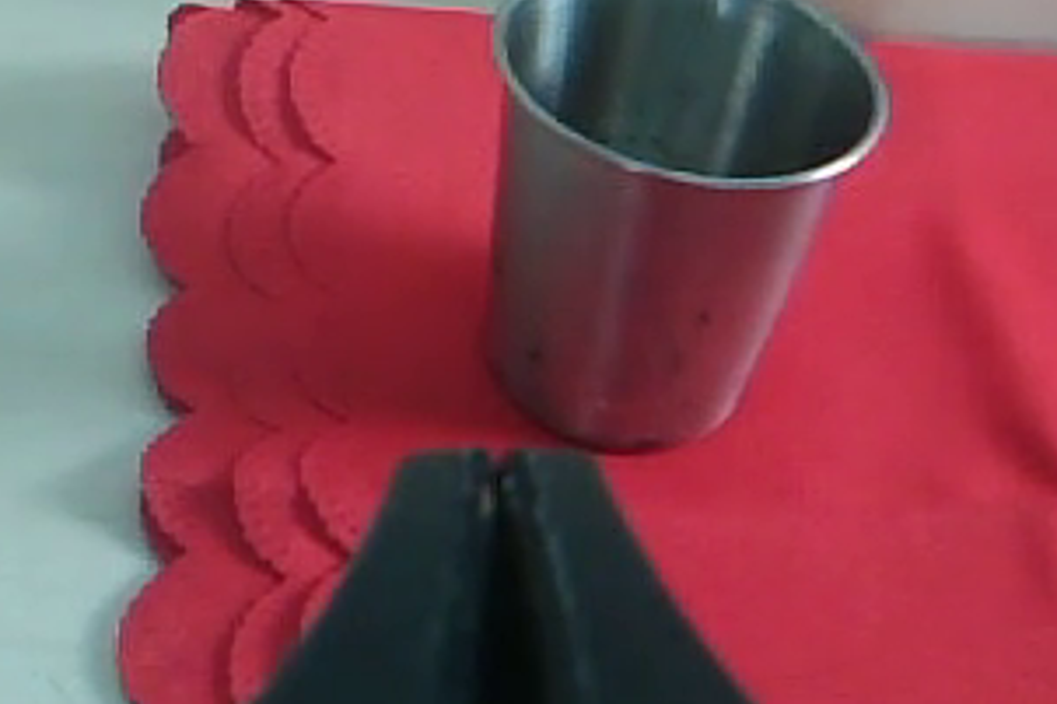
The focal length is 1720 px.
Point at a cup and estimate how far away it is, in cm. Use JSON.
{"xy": [691, 110], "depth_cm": 36.0}
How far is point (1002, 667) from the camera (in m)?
0.326
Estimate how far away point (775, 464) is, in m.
0.359
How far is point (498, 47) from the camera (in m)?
0.318
